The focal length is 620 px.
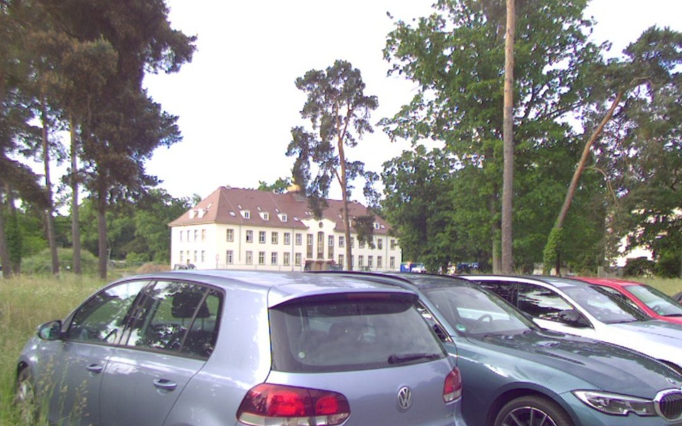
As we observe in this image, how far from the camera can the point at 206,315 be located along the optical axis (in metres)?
3.36

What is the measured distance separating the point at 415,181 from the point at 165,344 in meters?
77.8

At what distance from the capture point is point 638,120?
156 feet

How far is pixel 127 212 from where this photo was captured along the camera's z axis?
50379 mm

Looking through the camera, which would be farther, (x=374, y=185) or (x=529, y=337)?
(x=374, y=185)

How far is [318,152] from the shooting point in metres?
62.7

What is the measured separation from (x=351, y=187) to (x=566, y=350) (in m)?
59.7

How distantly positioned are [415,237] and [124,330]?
247 feet

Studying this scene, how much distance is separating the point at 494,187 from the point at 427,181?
1051 inches

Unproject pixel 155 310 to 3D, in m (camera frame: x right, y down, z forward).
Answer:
(-1.16, 0.58, 3.82)

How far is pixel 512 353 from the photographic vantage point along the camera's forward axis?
474 cm

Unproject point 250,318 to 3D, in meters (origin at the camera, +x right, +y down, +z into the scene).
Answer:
(-0.47, 0.52, 3.14)

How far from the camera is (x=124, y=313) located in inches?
154

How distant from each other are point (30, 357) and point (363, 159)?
59018 millimetres

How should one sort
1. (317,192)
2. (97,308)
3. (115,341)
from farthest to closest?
1. (317,192)
2. (97,308)
3. (115,341)

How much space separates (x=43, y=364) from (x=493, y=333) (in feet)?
11.9

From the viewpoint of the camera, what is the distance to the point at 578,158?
6109 cm

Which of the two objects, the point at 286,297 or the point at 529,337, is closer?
the point at 286,297

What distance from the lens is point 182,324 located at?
3.58 meters

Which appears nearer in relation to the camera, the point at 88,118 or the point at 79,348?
the point at 79,348

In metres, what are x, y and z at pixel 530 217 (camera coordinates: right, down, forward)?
(15.24, 0.46, 51.00)

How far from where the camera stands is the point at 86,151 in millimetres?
8047

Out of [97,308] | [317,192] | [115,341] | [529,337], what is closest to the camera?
[115,341]
